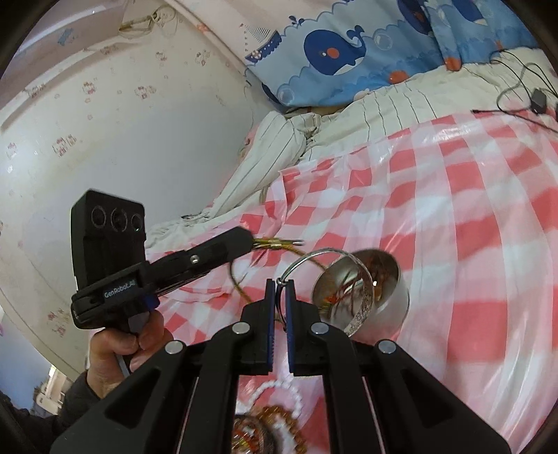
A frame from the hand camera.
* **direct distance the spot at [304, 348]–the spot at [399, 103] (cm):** 70.5
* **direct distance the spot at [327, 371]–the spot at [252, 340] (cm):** 3.1
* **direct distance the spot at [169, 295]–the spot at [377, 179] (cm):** 54.1
